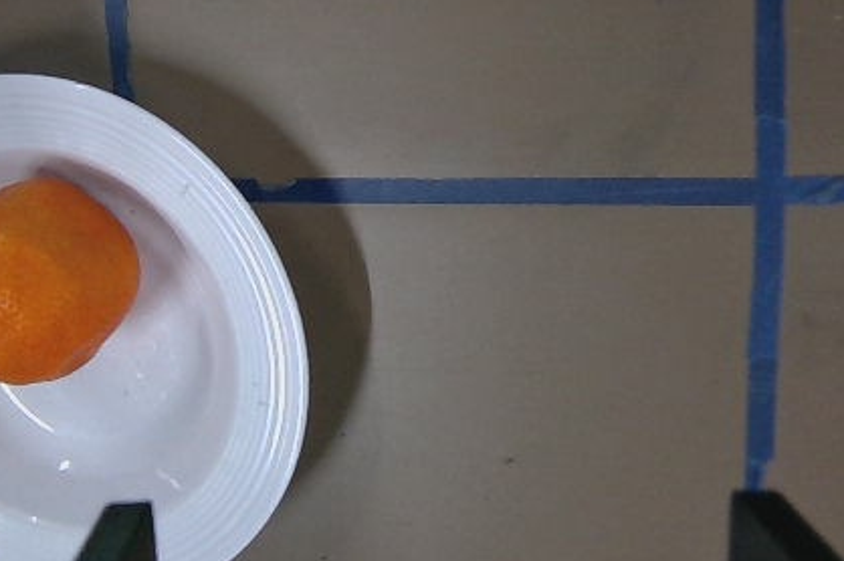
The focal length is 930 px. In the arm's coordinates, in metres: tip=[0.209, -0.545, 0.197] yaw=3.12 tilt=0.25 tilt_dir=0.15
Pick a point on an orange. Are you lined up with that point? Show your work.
Orange: pixel (35, 279)
Where the gripper would land: (529, 261)
Gap right in the image ≈ -0.168 m
Gap up in the image ≈ 0.002 m
Image right, in the arm's axes = (cos(yaw), sin(yaw)) = (cos(3.12), sin(3.12)) = (-1.000, 0.022)
Image up, in the arm's axes = (-sin(yaw), cos(yaw)) = (-0.022, -1.000)
Move = gap right · image right + gap up · image up = -0.168 · (-1.000, 0.022) + 0.002 · (-0.022, -1.000) = (0.168, -0.006) m
New position = tip + move = (0.209, -0.545) + (0.168, -0.006) = (0.377, -0.551) m
Length of the move = √(0.168² + (-0.006)²) = 0.168 m
Lined up (within 0.02 m)? 0.168 ≥ 0.02, so no
